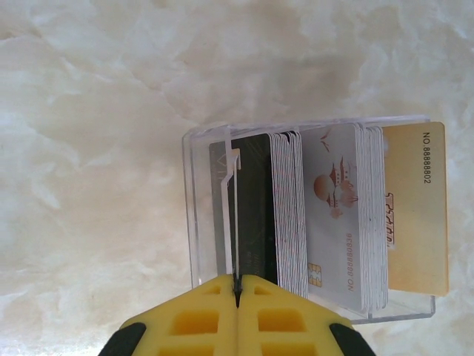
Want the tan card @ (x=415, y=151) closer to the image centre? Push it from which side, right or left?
Right

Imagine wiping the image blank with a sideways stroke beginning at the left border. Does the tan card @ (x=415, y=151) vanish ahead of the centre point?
No

